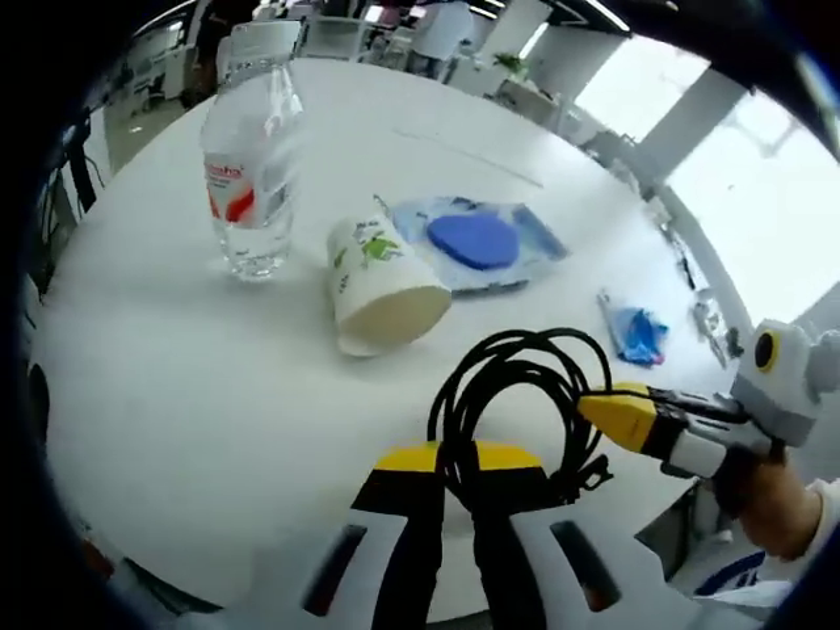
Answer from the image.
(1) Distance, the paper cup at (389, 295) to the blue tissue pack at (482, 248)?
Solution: 6.0 inches
